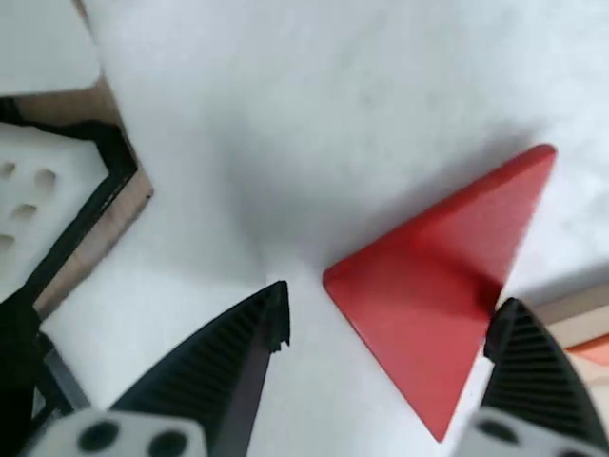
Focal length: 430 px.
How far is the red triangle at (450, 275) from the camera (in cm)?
12.8
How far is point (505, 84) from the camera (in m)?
0.10
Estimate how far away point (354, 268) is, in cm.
12.2
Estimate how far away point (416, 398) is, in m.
0.14
